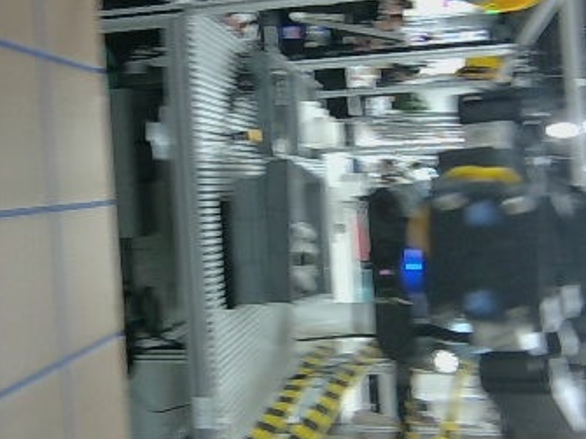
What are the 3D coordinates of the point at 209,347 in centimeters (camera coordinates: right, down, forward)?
(-21.8, 33.0, 210.3)

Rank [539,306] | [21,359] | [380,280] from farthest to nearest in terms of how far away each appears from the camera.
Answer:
[21,359] → [380,280] → [539,306]

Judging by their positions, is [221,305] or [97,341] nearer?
[97,341]

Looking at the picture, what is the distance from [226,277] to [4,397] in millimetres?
1177

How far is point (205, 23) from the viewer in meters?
2.21

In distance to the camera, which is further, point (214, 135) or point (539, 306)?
point (214, 135)

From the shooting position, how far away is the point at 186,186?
2086mm

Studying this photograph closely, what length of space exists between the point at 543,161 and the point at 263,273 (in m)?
1.93

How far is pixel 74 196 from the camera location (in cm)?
132.8

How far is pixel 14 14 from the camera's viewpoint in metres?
1.14

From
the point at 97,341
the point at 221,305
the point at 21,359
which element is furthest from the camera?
the point at 221,305

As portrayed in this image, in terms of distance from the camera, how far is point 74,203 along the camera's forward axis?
4.359 ft

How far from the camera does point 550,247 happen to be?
0.34 metres

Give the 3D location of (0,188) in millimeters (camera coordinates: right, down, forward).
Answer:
(-402, -43, 1093)

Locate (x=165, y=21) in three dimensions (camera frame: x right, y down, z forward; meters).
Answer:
(-0.331, -0.513, 2.069)

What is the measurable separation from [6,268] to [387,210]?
0.82 metres

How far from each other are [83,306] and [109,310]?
0.369 feet

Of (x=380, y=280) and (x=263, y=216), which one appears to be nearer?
(x=380, y=280)

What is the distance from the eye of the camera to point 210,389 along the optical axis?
2119mm

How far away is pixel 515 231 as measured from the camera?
0.33 meters

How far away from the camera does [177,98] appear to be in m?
2.08

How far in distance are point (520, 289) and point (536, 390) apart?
0.04 metres

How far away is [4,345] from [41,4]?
524mm
